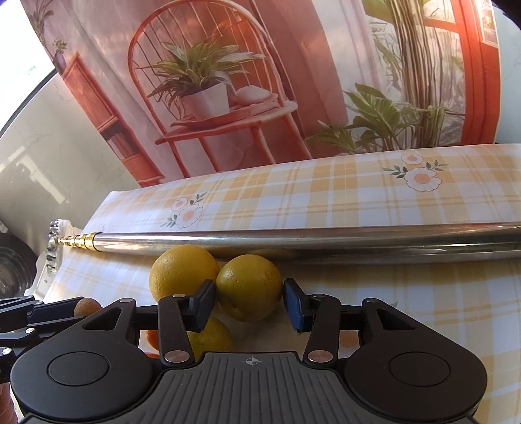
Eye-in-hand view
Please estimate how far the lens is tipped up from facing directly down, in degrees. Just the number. 51
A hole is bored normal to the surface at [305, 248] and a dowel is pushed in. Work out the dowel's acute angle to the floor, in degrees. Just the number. 40
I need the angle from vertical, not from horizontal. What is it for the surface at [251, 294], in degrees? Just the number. 45
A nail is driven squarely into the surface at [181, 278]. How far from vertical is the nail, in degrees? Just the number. 36
